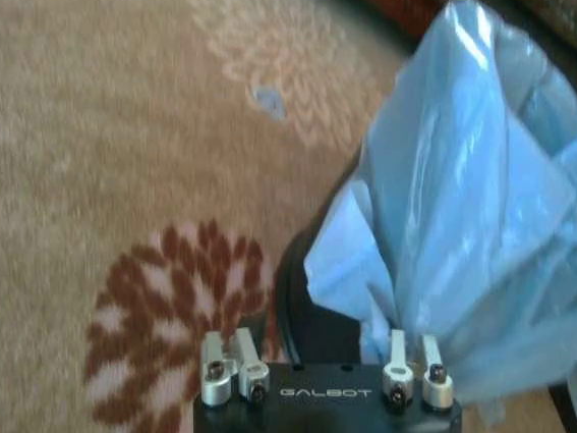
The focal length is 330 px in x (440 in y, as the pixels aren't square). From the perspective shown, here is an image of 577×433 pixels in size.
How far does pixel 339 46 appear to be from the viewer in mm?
774

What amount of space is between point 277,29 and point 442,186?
0.57m

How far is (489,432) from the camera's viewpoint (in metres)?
0.44

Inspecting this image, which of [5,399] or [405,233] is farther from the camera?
[5,399]

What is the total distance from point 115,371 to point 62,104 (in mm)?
230

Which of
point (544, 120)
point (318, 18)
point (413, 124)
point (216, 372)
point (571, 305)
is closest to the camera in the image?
point (216, 372)

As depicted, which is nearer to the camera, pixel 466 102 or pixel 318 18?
pixel 466 102

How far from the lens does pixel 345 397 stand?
0.12 metres

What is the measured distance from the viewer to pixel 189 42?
0.51m

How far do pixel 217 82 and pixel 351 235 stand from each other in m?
0.36

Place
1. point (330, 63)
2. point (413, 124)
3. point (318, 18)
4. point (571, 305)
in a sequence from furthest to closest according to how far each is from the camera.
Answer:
point (318, 18), point (330, 63), point (413, 124), point (571, 305)

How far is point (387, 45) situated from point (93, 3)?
2.421ft

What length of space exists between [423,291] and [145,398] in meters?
0.23

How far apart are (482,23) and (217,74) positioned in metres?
0.39

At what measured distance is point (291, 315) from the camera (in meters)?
0.34

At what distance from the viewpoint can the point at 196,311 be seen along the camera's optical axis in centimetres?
32.5

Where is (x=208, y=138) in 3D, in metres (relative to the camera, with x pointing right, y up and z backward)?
(-0.105, 0.077, -0.440)

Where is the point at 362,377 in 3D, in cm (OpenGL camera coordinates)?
(2.9, -4.8, -13.0)

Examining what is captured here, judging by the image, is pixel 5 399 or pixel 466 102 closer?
pixel 466 102

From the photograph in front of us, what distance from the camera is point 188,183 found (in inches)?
15.43

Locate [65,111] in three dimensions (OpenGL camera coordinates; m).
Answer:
(-0.238, 0.084, -0.360)

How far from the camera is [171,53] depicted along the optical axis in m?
0.48

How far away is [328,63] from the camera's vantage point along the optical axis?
0.71m
